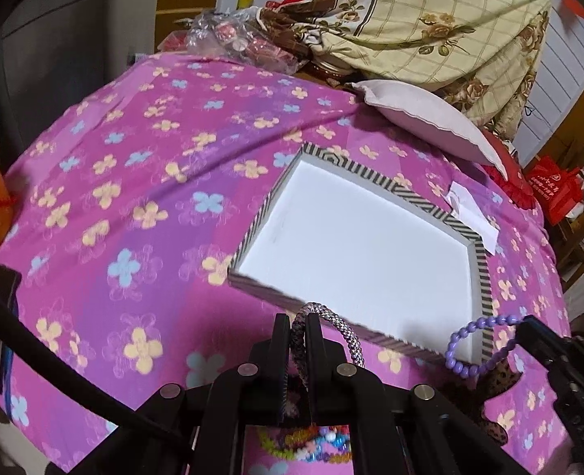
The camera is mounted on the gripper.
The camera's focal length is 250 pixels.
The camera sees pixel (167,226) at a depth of 0.262 meters.
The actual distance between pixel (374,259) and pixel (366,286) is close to 0.042 meters.
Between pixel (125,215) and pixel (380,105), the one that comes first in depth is pixel (125,215).
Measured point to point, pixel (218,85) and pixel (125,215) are 0.398 meters apart.
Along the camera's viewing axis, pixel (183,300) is 0.221 meters out.
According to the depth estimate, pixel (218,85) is 0.482 meters from the camera.
